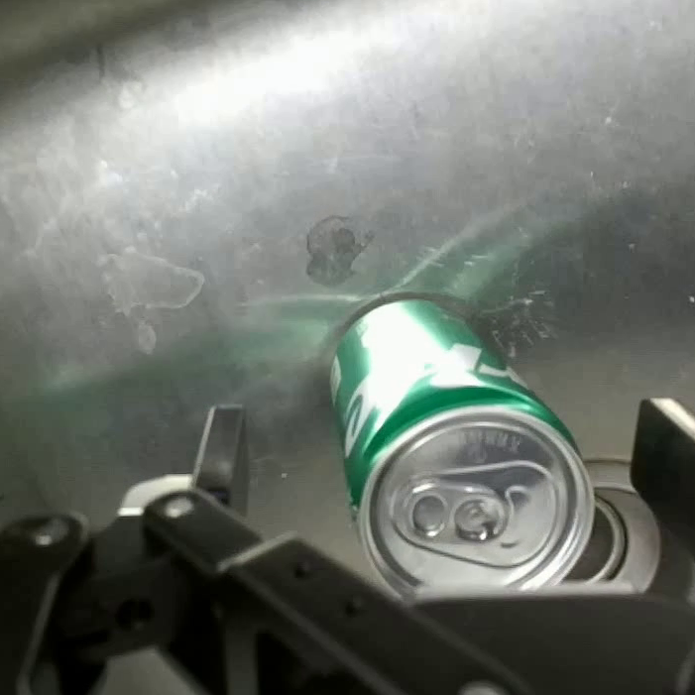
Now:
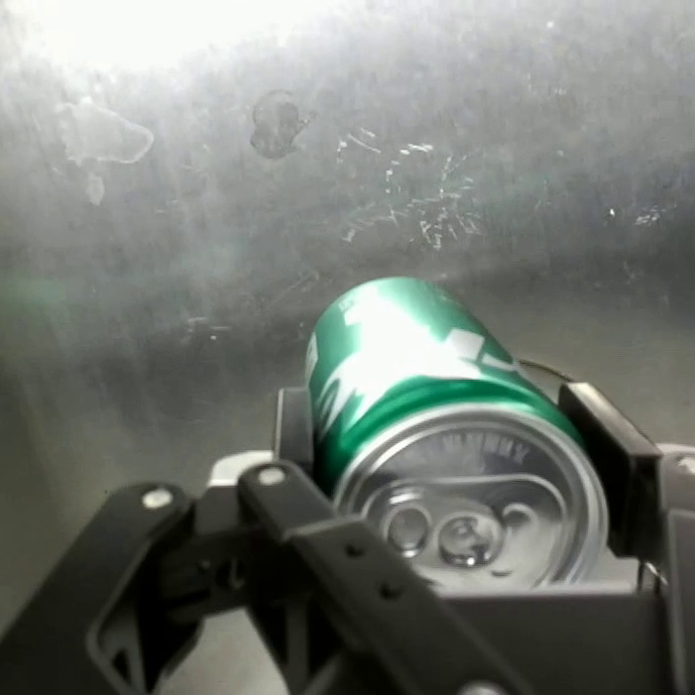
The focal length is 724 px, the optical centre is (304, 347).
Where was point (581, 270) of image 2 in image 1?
[665, 360]
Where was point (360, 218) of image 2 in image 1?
hidden
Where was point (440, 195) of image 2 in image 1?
[511, 302]
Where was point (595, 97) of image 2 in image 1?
[662, 187]
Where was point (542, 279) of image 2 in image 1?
[626, 374]
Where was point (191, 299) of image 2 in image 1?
[257, 438]
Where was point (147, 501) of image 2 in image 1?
on the gripper
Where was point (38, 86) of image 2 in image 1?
[78, 242]
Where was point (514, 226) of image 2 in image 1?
[590, 324]
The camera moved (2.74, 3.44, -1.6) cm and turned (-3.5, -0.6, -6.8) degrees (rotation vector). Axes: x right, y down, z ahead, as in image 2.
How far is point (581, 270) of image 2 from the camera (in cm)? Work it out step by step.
In image 1: (665, 360)
Lens distortion: small
Without the rotation = (665, 360) rotated by (3.5, 0.6, 6.8) degrees = (673, 359)
Parallax in x = 673 − 581 = 92 px
Pixels from centre = 673 − 304 = 369 px
Depth = (focal length × move right − pixels from centre × move ahead) ÷ parallax = (724 × 2.74 − 369 × (-1.6)) ÷ 92 = (1983.76 − (-590.4)) ÷ 92 = 2574.16 ÷ 92 = 28.0 cm
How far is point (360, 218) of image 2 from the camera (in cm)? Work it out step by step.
In image 1: hidden, so can't triangulate
Estimated depth ≈ 27.7 cm
